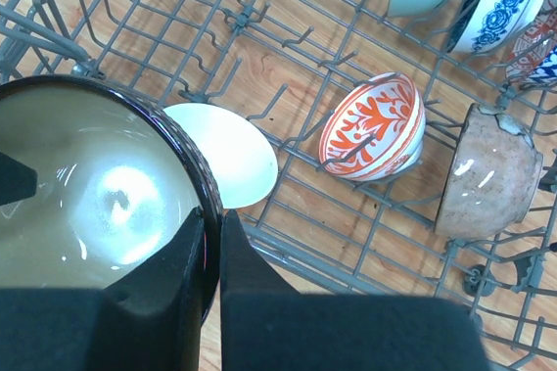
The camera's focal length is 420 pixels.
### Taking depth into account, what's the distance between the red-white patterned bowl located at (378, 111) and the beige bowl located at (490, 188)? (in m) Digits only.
0.138

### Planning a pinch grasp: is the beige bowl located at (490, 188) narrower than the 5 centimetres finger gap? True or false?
false

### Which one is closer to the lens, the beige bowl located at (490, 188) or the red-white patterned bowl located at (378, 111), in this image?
beige bowl

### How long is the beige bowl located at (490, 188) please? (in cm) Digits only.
10.8

